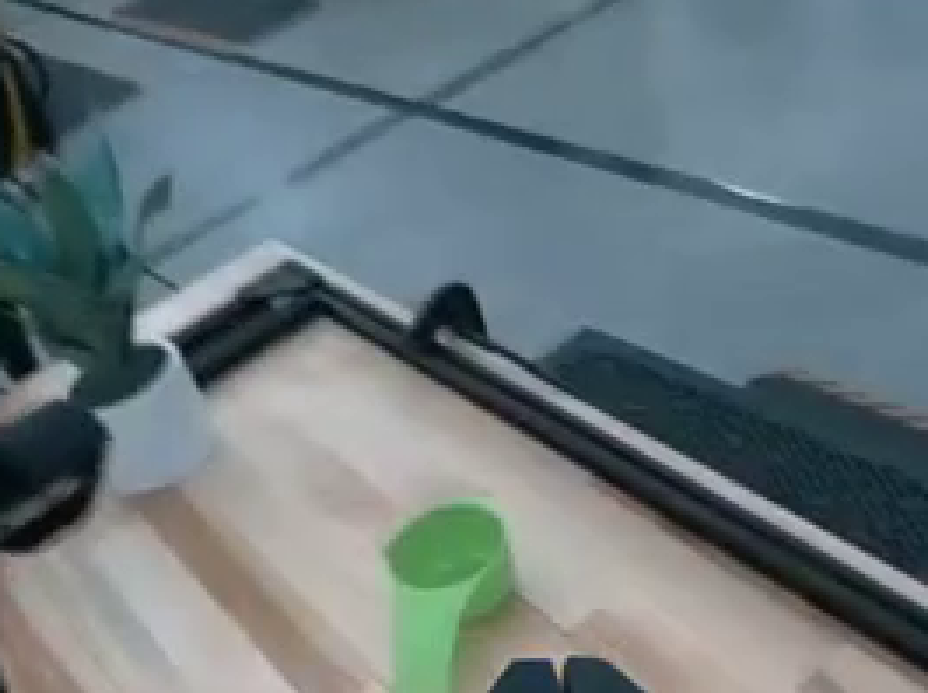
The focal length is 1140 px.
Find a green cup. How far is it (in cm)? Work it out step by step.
Position in the image: (442, 551)
Endpoints: (445, 505), (455, 683)
Span in the image = sqrt((455 - 445)**2 + (683 - 505)**2) = 178 px
Real span ~ 10.6 cm
Depth = focal length * real span / span in the image = 1140 * 10.6 / 178 = 67.9 cm
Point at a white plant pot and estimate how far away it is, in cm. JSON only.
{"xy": [155, 425], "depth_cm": 82.9}
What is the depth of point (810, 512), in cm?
105.2
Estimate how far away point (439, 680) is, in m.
0.600
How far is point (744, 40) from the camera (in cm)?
368.0
